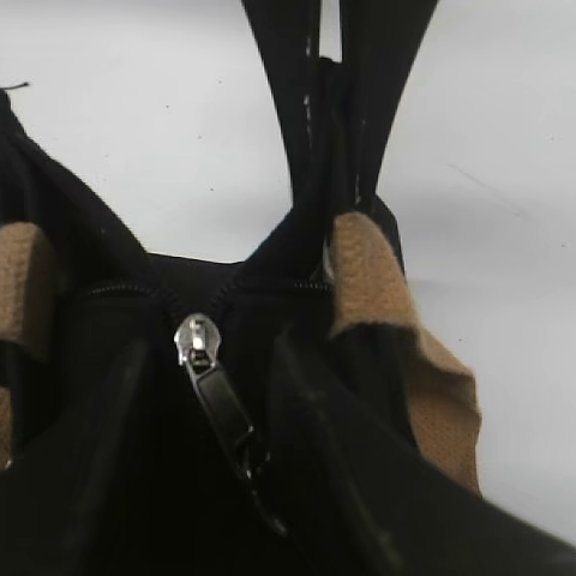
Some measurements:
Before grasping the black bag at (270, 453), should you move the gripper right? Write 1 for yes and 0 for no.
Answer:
1
